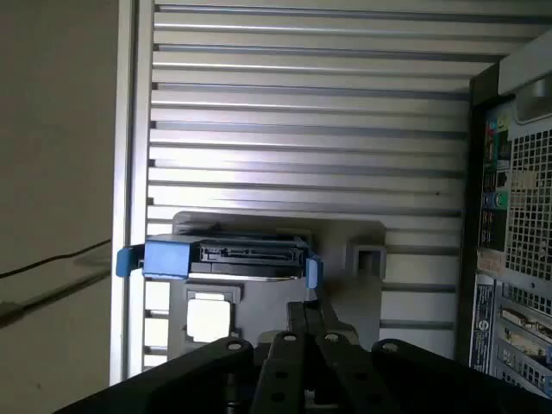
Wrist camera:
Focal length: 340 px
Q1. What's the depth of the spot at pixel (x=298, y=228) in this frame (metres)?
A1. Approximately 0.348 metres

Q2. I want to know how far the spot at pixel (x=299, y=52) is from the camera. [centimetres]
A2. Approximately 34.7 centimetres

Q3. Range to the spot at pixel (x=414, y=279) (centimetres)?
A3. Approximately 35.0 centimetres

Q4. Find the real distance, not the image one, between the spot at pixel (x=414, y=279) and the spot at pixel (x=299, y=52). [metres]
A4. Approximately 0.261 metres

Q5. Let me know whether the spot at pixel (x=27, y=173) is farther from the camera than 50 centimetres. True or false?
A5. True

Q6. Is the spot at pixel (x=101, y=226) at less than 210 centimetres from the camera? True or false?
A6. True

